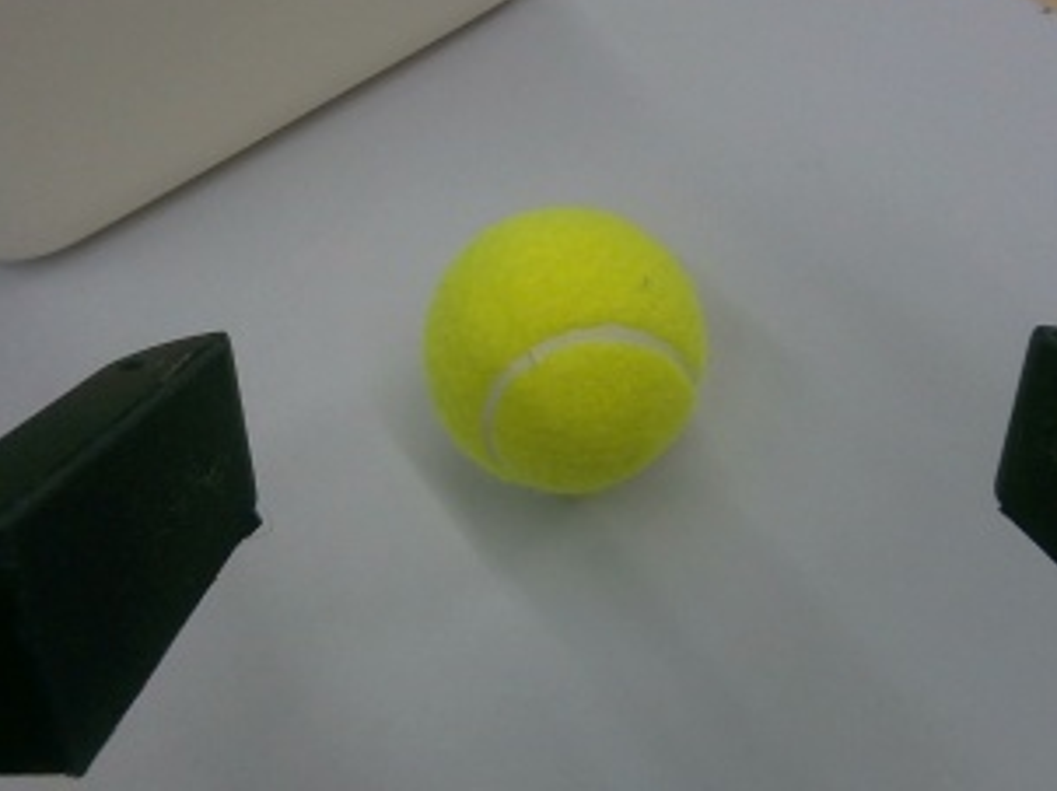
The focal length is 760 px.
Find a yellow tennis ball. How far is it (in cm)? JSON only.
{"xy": [561, 320], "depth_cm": 15.3}
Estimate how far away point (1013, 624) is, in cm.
18.1
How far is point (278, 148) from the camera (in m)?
0.266
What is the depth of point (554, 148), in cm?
26.4
